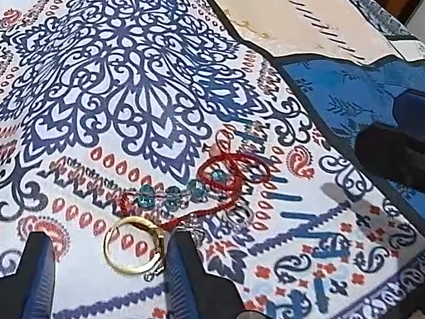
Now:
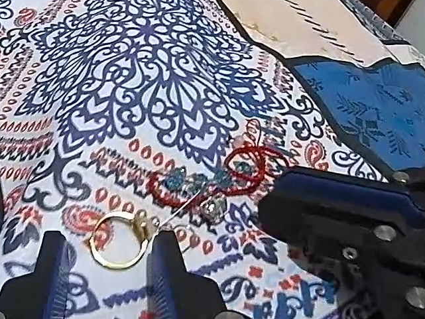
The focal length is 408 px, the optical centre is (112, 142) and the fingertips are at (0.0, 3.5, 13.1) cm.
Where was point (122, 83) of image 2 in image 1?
[89, 89]
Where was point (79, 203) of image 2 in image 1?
[35, 214]
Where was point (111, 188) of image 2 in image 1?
[68, 198]
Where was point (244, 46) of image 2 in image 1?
[230, 45]
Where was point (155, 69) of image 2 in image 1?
[125, 73]
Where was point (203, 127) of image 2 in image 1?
[172, 134]
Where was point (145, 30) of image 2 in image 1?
[119, 32]
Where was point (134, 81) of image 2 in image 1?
[101, 86]
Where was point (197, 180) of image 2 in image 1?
[163, 190]
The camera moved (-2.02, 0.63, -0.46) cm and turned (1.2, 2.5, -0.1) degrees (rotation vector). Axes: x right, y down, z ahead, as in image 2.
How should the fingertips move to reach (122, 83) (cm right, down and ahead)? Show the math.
Same point in image 1: (89, 89)
Lens distortion: small
With the camera's turn undone = (89, 89) rotated by (-1.2, -2.5, 0.1) degrees = (71, 97)
Parallax in x = 71 - 122 = -51 px
Pixels from centre = 71 - 112 = -41 px
Depth = (focal length × move right - pixels from centre × move ahead) / parallax = (408 × (-2.02) - (-41) × (-0.46)) / (-51) = (-824.16 - 18.86) / (-51) = -843.02 / (-51) = 16.5 cm
Right of the camera = (x - centre x) × depth / focal length = (122 - 112) × 16.5 / 408 = 0.4 cm
Down from the camera = (y - centre y) × depth / focal length = (83 - 142) × 16.5 / 408 = -2.4 cm
From the fingertips = (right, down, depth) - fingertips = (0.4, -2.4, 16.5) - (0.0, 3.5, 13.1) = (0.4, -5.9, 3.4) cm
Would the fingertips close on that exact spot? no
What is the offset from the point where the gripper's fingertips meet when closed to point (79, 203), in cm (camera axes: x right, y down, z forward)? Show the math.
Same point in image 1: (35, 214)
Lens distortion: small
With the camera's turn undone = (35, 214) rotated by (-1.2, -2.5, 0.1) degrees = (16, 223)
Parallax in x = 16 - 79 = -63 px
Pixels from centre = 16 - 112 = -96 px
Depth = (focal length × move right - pixels from centre × move ahead) / parallax = (408 × (-2.02) - (-96) × (-0.46)) / (-63) = (-824.16 - 44.16) / (-63) = -868.32 / (-63) = 13.8 cm
Right of the camera = (x - centre x) × depth / focal length = (79 - 112) × 13.8 / 408 = -1.1 cm
Down from the camera = (y - centre y) × depth / focal length = (203 - 142) × 13.8 / 408 = 2.1 cm
From the fingertips = (right, down, depth) - fingertips = (-1.1, 2.1, 13.8) - (0.0, 3.5, 13.1) = (-1.1, -1.4, 0.7) cm
Would the fingertips close on that exact spot? maybe
